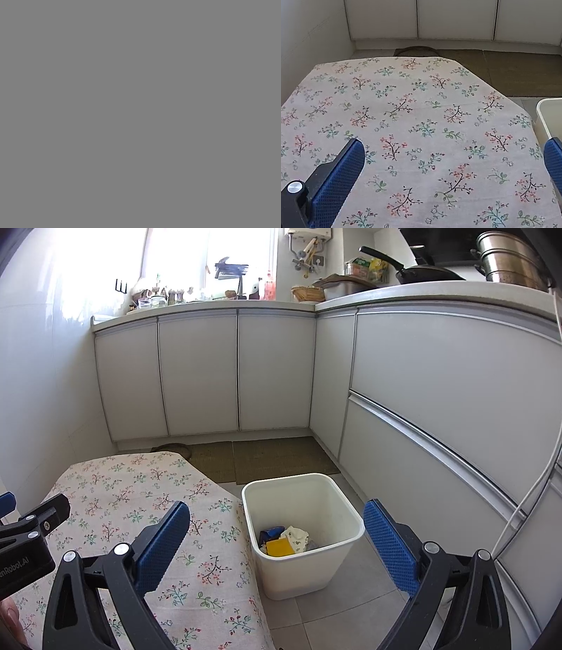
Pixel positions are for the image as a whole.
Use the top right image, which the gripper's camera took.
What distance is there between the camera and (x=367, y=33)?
1145 millimetres

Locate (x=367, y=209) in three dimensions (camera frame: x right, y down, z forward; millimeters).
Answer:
(-89, 152, 321)

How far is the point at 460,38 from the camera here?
109.6 centimetres

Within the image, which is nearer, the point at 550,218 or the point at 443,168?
the point at 550,218

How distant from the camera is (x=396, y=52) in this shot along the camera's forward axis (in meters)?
1.20

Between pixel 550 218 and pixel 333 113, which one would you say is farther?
pixel 333 113

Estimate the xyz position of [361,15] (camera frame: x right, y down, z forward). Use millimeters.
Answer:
(-336, -507, 1068)

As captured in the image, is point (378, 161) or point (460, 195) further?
point (378, 161)

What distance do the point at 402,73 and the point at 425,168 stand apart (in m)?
0.28

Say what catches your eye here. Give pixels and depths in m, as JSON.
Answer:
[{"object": "floral cloth", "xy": [402, 133], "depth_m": 0.435}]

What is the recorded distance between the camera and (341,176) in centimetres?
9.2

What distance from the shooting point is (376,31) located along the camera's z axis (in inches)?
44.45

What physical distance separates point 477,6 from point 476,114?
0.74 meters

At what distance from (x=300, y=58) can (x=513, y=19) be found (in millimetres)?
1004

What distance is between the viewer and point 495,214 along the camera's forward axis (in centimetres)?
29.7

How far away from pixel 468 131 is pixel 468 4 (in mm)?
786

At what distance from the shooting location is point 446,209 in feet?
1.03

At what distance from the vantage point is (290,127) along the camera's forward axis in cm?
45.5
